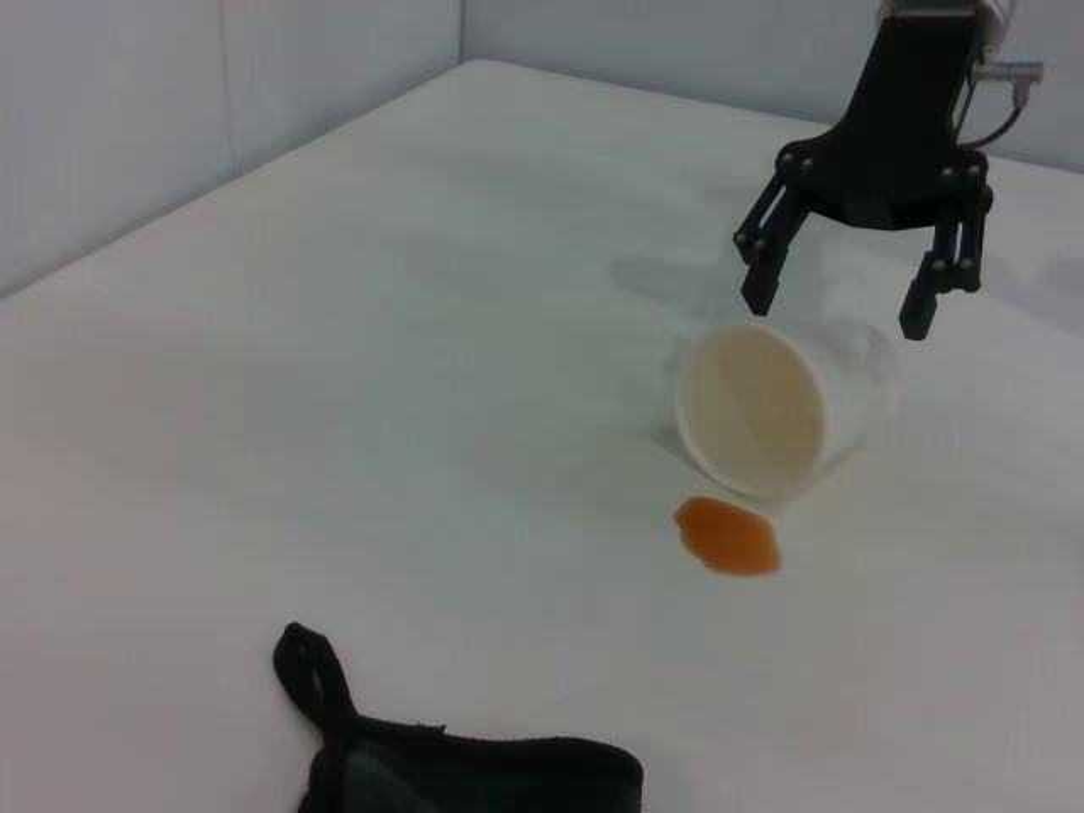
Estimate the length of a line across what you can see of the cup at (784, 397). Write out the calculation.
True size ≈ 7.2 cm
Edge pixels: (782, 324), (788, 500)
Apparent size = √((788 - 782)² + (500 - 324)²) = 176 px
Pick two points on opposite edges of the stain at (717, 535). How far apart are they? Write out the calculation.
True size ≈ 4.2 cm
Edge pixels: (674, 521), (780, 556)
Apparent size = √((780 - 674)² + (556 - 521)²) = 112 px
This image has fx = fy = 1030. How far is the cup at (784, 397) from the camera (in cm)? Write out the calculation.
Distance from the camera = focal length · true size / apparent size = 1030 · 7.2 / 176 = 42.1 cm
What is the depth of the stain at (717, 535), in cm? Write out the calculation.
Distance from the camera = focal length · true size / apparent size = 1030 · 4.2 / 112 = 38.6 cm
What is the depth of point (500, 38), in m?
0.926
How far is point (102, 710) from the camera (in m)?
0.299
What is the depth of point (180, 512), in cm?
37.6
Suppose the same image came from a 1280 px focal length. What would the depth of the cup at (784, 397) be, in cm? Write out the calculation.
Distance from the camera = focal length · true size / apparent size = 1280 · 7.2 / 176 = 52.4 cm
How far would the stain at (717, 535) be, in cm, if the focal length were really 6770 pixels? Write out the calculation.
Distance from the camera = focal length · true size / apparent size = 6770 · 4.2 / 112 = 253.9 cm
